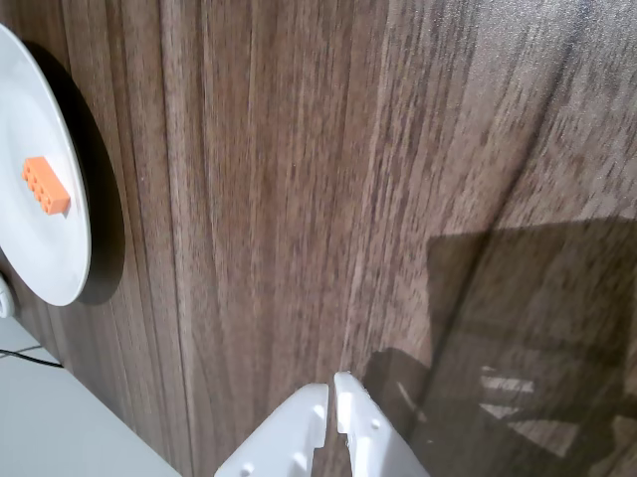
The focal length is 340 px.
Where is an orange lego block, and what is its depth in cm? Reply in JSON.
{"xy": [46, 186], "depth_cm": 22.2}
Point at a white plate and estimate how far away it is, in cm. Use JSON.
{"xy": [40, 110], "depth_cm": 21.4}
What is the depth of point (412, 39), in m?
0.09
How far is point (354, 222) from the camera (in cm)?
12.0
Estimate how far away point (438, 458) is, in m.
0.13
